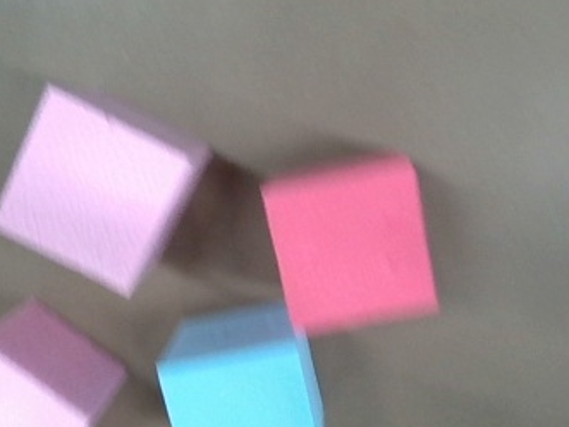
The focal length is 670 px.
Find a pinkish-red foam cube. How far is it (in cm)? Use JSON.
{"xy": [348, 226], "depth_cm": 26.2}
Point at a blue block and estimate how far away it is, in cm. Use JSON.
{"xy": [236, 369], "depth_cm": 27.4}
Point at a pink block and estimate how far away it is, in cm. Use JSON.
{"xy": [30, 384], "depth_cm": 28.0}
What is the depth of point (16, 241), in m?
0.330
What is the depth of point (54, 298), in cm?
33.6
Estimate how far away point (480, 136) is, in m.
0.313
